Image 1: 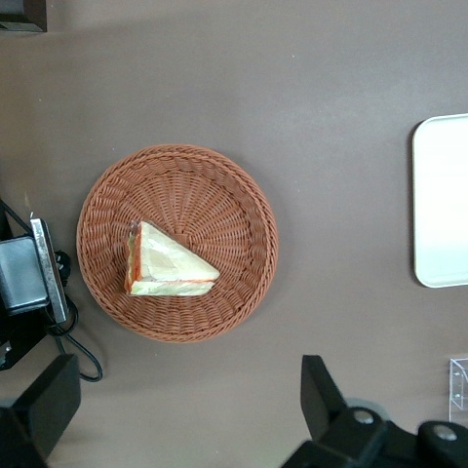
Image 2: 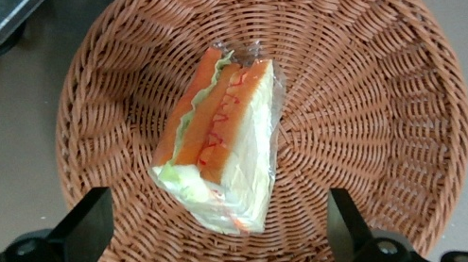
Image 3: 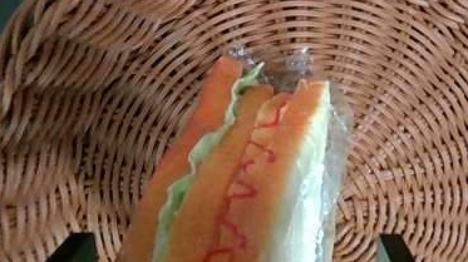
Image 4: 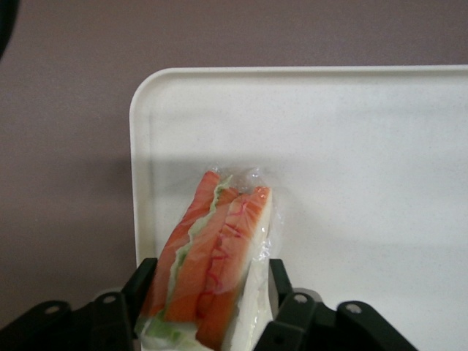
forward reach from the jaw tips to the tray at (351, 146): 0.05 metres
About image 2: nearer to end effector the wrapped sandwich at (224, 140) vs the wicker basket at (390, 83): the wrapped sandwich
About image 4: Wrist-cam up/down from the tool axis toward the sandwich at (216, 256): up
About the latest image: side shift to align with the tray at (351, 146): right 0.10 metres
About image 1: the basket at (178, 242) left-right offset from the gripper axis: left 0.05 metres
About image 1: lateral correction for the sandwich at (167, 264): left 0.06 metres
